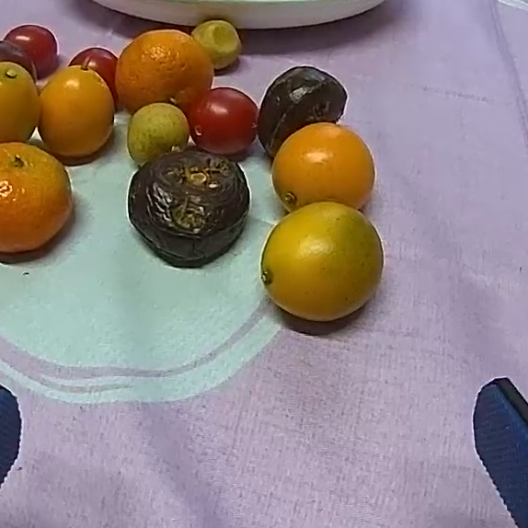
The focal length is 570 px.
Q1. how wide would u say the dark round fruit seen at 187,200 is
Round it.
A1. about 4 centimetres

Q2. Is the cherry tomato seen at 223,120 or is the dark round fruit seen at 187,200 the farther one from the camera?
A2. the cherry tomato

Q3. For the log: distance between the dark round fruit seen at 187,200 and the cherry tomato seen at 223,120? Round it.
A3. about 5 centimetres

